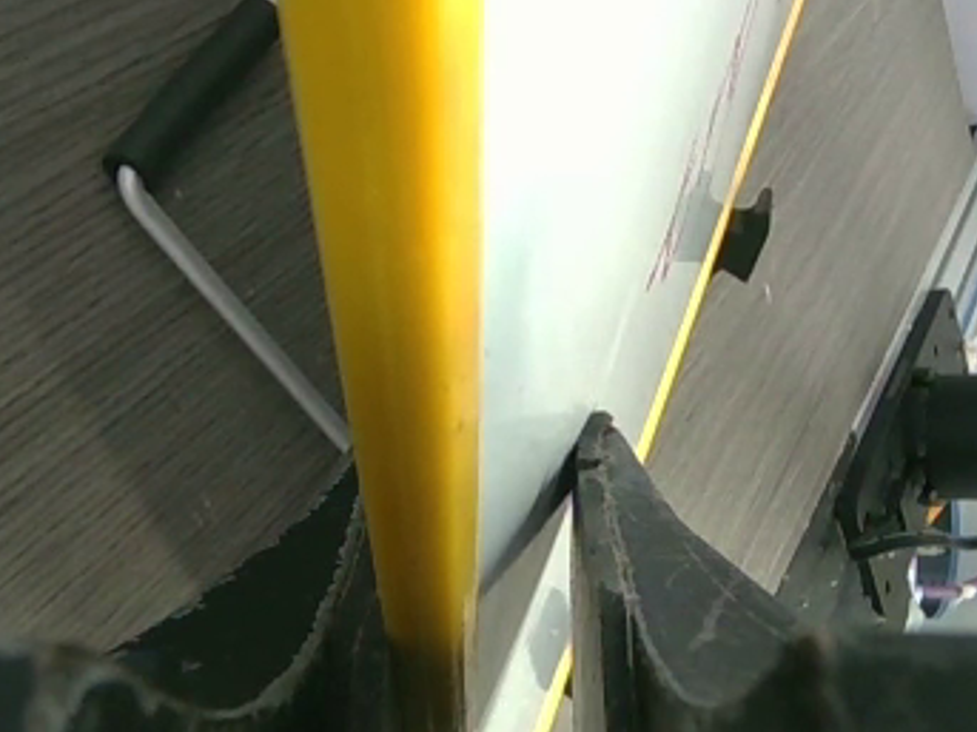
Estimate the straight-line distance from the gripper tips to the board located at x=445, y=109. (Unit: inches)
Roughly 4 inches.
